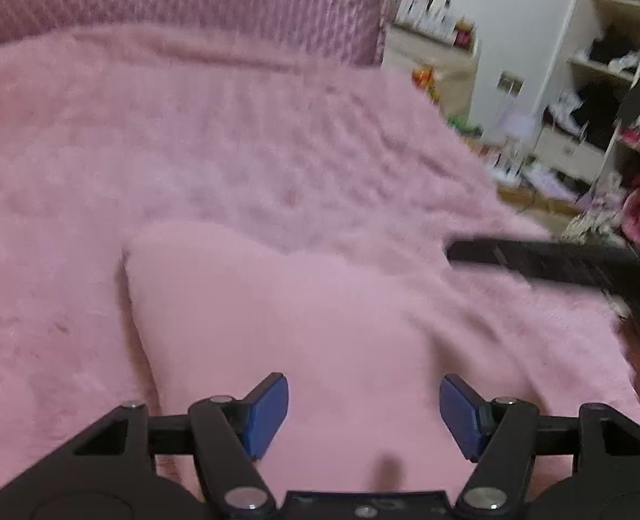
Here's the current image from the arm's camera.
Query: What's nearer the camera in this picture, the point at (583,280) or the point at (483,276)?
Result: the point at (583,280)
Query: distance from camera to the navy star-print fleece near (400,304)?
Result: not found
